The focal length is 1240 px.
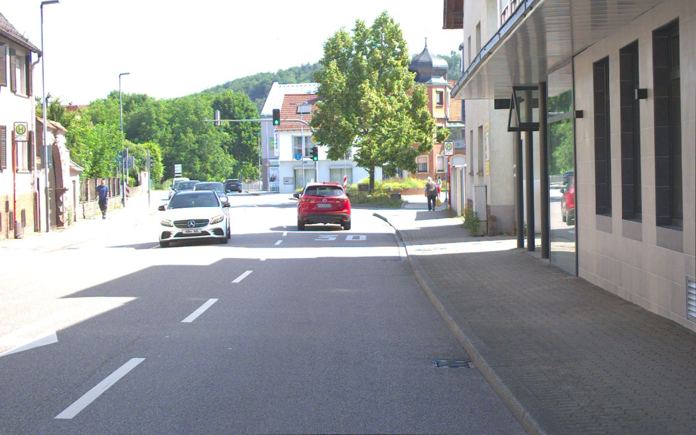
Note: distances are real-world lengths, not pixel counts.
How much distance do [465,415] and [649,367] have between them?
5.95 feet

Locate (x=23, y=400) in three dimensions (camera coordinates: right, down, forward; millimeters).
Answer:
(-2314, 1334, 8907)

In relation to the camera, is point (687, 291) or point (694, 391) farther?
point (687, 291)

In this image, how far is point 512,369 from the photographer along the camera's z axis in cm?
983

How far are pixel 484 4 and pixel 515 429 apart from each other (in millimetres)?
30507

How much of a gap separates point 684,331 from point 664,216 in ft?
6.36

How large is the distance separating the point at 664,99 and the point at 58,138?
3728 centimetres

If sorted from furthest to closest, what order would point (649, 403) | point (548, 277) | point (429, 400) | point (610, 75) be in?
point (548, 277)
point (610, 75)
point (429, 400)
point (649, 403)

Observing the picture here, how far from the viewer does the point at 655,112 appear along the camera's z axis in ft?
42.8

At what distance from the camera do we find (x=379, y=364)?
1072cm

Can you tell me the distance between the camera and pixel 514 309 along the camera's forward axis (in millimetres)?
14472

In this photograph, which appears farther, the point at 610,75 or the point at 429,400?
the point at 610,75

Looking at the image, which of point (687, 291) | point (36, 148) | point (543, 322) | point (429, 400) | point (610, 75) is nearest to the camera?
point (429, 400)

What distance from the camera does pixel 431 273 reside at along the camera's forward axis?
21.2 meters

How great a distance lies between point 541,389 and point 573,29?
6.39 meters

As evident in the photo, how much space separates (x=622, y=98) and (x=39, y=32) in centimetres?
3264

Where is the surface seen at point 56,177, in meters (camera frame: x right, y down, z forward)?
(-10.88, -1.32, 46.75)

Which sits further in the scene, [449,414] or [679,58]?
[679,58]

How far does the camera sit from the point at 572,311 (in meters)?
13.9

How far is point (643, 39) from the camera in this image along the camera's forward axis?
13536mm

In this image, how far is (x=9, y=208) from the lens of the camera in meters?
38.3

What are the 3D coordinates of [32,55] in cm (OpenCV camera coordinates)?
(-1056, -529, 4195)

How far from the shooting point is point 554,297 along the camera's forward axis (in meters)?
15.4
